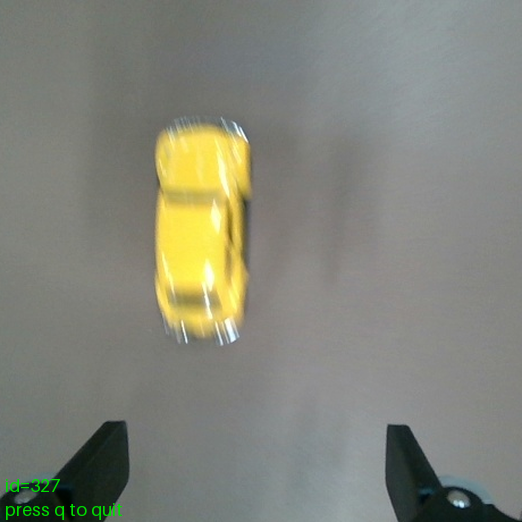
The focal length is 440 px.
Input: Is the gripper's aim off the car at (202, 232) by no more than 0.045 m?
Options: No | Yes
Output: No
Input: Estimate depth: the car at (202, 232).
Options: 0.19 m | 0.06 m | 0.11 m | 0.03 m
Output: 0.19 m
